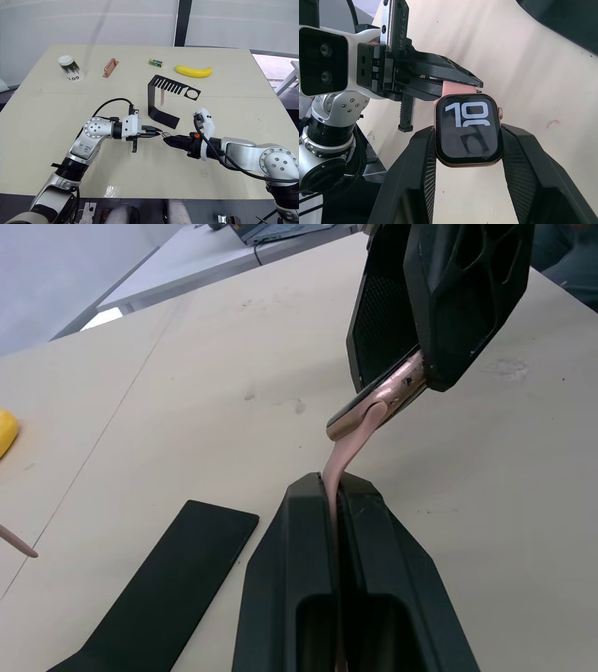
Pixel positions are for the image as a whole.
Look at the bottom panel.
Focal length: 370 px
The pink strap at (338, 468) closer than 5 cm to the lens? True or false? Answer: False.
